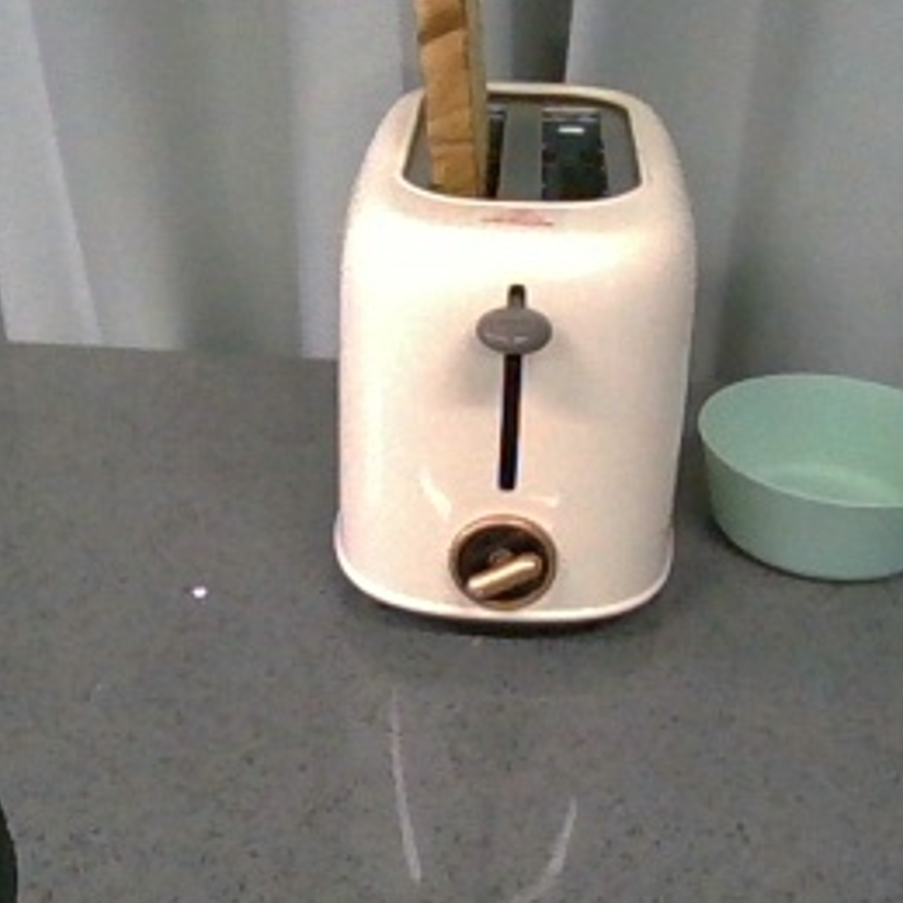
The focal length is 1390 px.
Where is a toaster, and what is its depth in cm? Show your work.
Position in the image: (519, 317)
Endpoints: (343, 349), (686, 358)
Size in the image = √((686 − 343)² + (358 − 349)²) = 343 px
Actual size ≈ 12.1 cm
Distance = focal length × actual size / size in the image = 1390 × 12.1 / 343 = 49.0 cm
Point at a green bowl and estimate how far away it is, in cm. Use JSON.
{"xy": [821, 515], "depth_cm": 56.2}
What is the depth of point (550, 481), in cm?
49.3
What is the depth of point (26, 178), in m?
0.722
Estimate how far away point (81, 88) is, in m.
0.689
